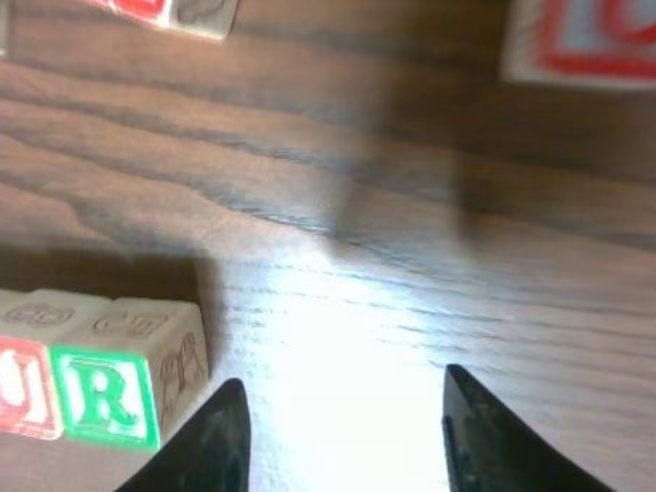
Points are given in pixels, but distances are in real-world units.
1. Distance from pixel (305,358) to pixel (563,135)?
Around 0.09 m.
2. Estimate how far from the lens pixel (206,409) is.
Around 0.08 m.
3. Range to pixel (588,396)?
Around 0.13 m.
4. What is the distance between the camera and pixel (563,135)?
Around 0.11 m.
